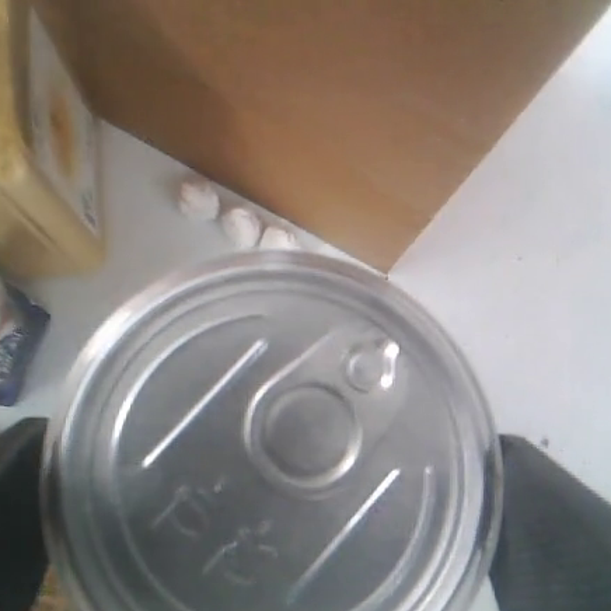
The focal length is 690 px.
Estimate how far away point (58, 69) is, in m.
0.268
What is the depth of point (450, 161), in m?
0.201
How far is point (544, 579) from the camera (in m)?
0.100
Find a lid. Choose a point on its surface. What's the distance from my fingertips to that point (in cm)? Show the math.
Where the fingertips would meet: pixel (274, 490), depth: about 12.0 cm
Lid: pixel (271, 475), depth: about 11.5 cm
Ahead = object depth - fingertip depth = 11.5 - 12.0 = -0.5 cm
Right of the fingertips: about 0.0 cm
Down from the fingertips: about -0.4 cm
Distance = sqrt(ahead^2 + right^2 + down^2) = sqrt((-0.5)^2 + 0.0^2 + (-0.4)^2) = 0.6 cm
